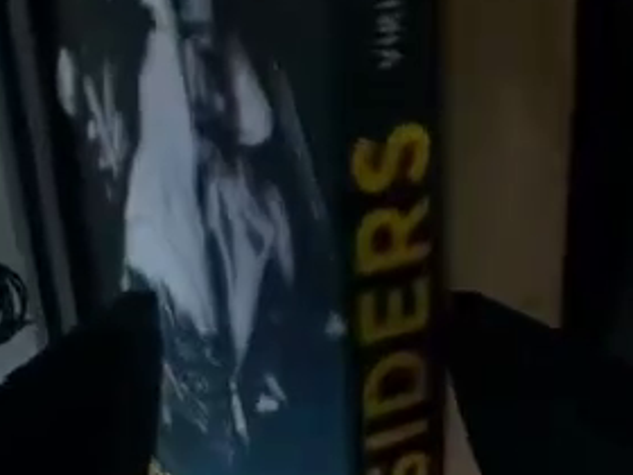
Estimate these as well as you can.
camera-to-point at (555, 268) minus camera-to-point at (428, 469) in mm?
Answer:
My estimate is 72mm.
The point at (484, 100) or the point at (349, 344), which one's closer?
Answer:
The point at (349, 344), by the look of it.
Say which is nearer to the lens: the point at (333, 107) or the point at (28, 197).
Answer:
The point at (333, 107), I think.
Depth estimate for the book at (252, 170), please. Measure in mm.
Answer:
Estimated at 94mm.
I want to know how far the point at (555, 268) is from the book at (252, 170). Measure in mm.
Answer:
Best guess: 98mm.
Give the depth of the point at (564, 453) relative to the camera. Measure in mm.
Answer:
Roughly 81mm from the viewpoint.
